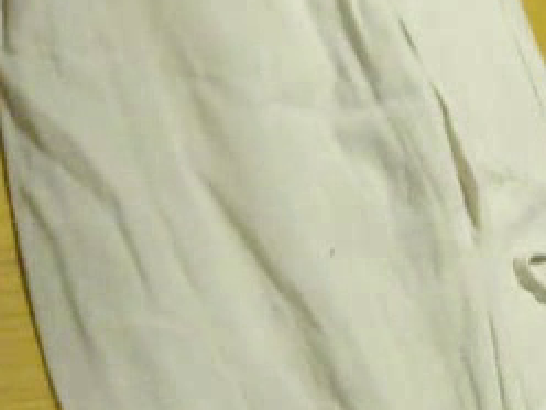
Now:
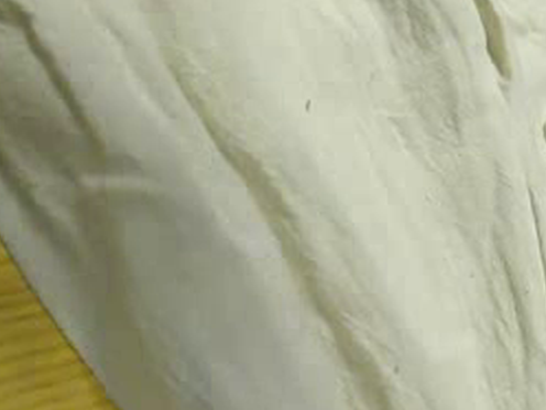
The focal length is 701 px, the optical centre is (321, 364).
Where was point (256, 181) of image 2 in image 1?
[289, 313]
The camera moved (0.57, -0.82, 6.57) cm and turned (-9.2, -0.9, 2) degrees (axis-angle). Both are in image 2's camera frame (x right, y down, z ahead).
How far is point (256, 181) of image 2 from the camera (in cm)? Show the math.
In image 1: (289, 313)
Lens distortion: too large to triangulate
Depth ~ 13.7 cm
